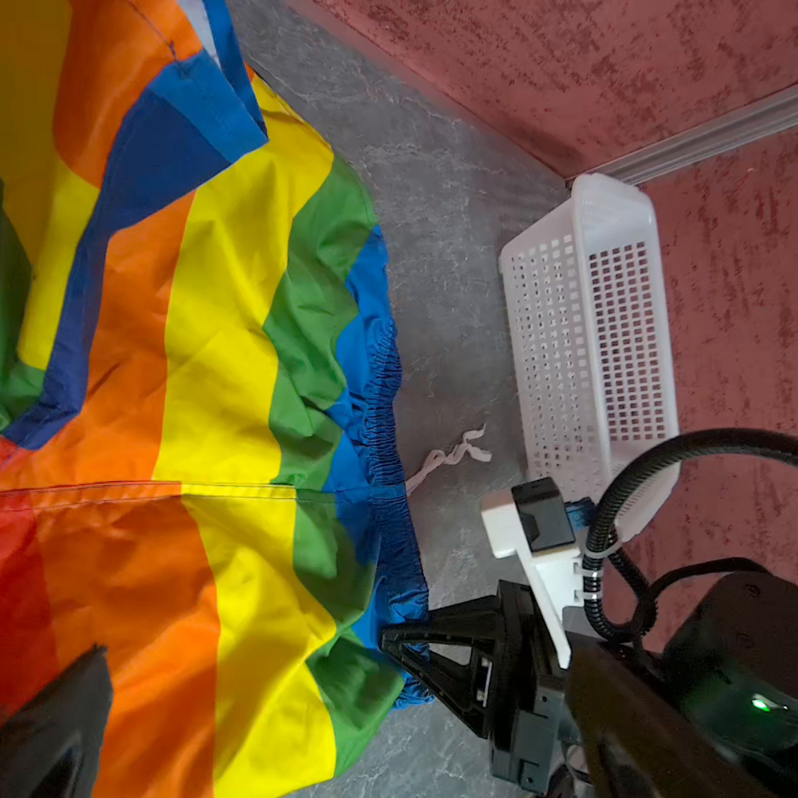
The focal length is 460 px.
1. To center the gripper on the white perforated plastic basket at x=580, y=267, go left or right?
right
2. What distance along the pointing axis separates the jaws from the white perforated plastic basket at x=580, y=267? (Unit: centimeters) Number only.
38.2
3. In the eye-in-hand camera, how far vertically is the white perforated plastic basket at x=580, y=267 from the gripper's approach line? (Unit: centimeters) Number only. Positive means down.
-0.4
